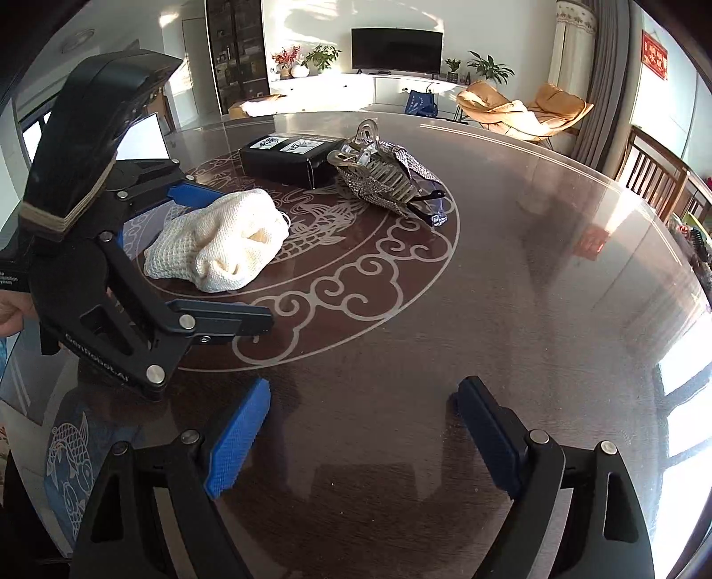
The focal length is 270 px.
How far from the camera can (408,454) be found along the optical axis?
102 mm

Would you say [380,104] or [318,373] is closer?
[318,373]

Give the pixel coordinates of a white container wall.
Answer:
[143,137]

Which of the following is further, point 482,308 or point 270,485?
point 482,308

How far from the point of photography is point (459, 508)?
0.279 ft

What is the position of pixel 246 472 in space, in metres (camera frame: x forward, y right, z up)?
(0.096, -0.049, -0.072)

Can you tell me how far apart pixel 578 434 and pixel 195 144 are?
2.099ft

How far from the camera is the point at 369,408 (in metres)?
0.115

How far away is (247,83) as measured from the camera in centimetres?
223.4

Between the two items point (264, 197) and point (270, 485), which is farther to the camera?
point (264, 197)

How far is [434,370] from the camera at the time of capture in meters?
0.125

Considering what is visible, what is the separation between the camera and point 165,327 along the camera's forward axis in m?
0.083

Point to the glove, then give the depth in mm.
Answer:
[223, 244], 138 mm

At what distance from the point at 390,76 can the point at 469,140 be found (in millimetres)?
2481

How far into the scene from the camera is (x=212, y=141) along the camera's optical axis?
37.6cm

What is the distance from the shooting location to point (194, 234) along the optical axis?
14.7 cm

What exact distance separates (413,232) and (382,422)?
0.432ft

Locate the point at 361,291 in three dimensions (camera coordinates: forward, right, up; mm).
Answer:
(156, 1, 8)

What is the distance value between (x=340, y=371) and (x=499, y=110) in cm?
170.8
